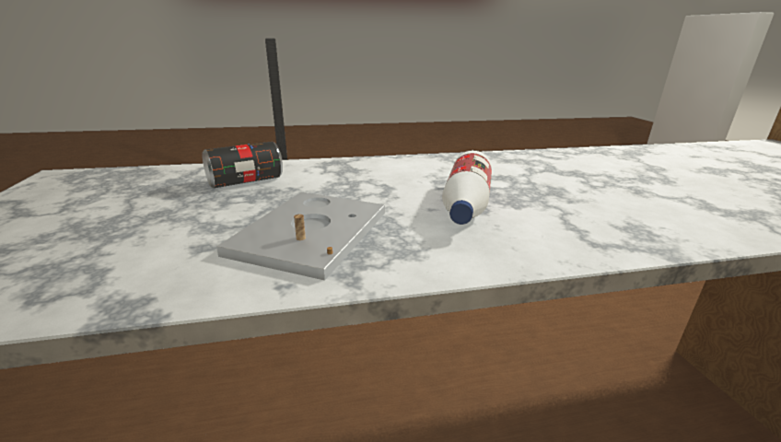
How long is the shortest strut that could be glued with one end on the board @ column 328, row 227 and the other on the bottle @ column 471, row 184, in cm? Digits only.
8.5
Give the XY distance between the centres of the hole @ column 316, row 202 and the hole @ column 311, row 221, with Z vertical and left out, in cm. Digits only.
6.7
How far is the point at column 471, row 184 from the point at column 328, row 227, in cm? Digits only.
20.4
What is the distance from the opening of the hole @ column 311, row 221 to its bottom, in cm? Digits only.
0.7
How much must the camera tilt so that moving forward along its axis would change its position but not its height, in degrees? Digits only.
25
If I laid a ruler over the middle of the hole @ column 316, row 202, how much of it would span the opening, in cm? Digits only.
4.0
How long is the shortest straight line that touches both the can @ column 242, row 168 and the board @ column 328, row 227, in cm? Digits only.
10.1
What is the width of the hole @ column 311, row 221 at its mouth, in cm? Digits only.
5.3
